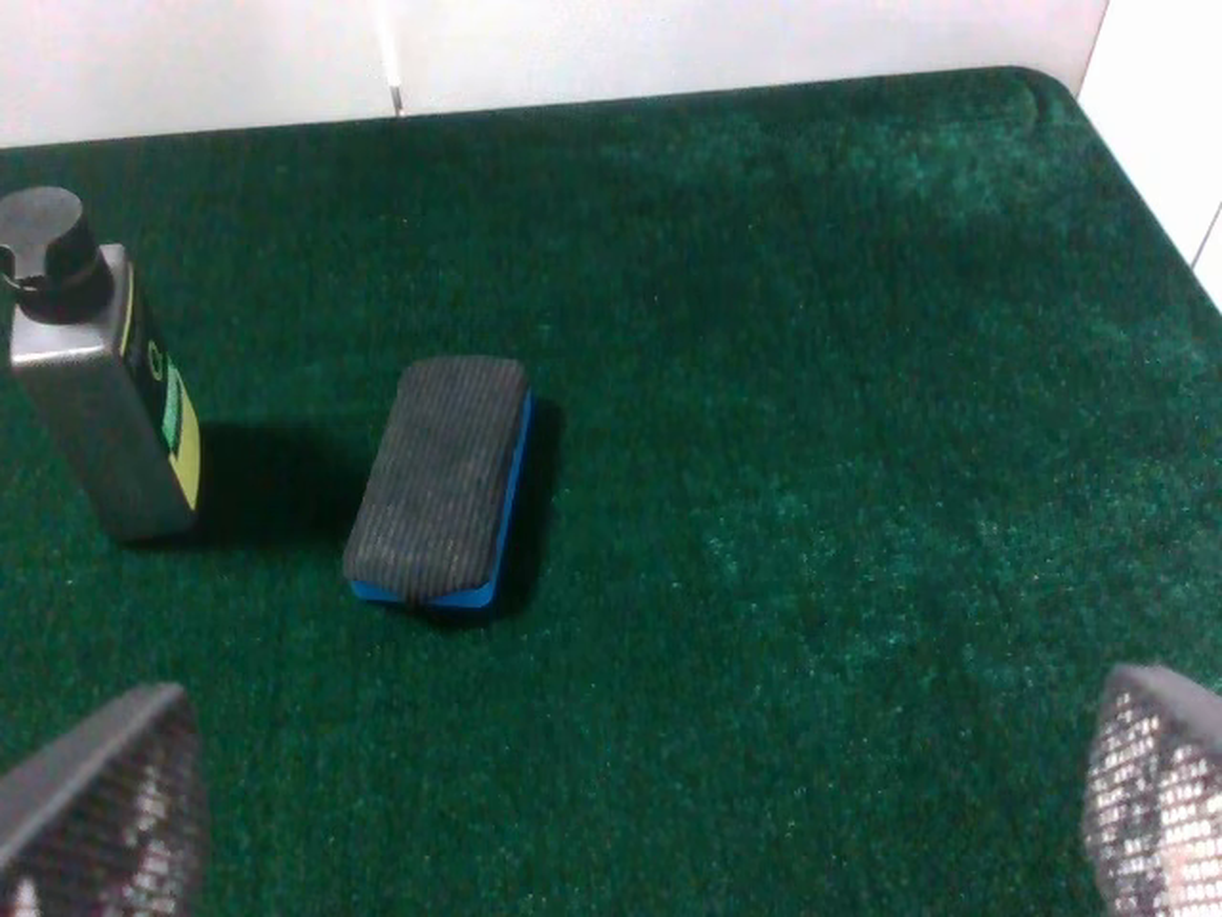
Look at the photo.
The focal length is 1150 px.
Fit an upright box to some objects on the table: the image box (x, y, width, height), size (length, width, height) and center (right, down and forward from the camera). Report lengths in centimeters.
blue chalkboard eraser: [344, 355, 189, 254], [11.6, 5.6, 3.0], [-6.4, 1.1, 45.9] cm

